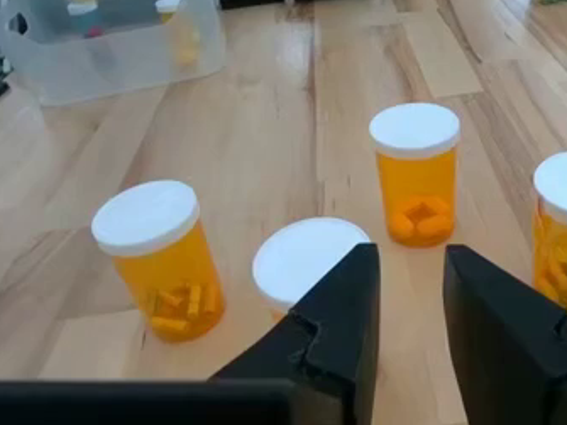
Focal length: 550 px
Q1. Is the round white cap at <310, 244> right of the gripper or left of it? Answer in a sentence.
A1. In this image, the round white cap at <310, 244> sits on the gripper's left.

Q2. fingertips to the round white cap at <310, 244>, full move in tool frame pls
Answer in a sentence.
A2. In the gripper's frame, the offset from the fingertips to the round white cap at <310, 244> is 30 mm left, 42 mm down and 87 mm forward.

